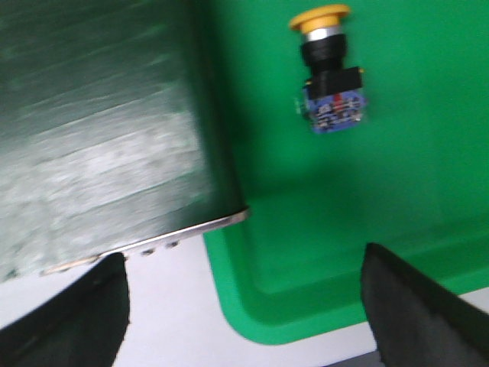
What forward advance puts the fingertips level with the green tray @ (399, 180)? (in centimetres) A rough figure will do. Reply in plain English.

Roughly 16 centimeters ahead of the tips.

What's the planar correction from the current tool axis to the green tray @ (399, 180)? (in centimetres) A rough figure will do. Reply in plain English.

The gripper should go 11 centimeters to the right and 3 centimeters down.

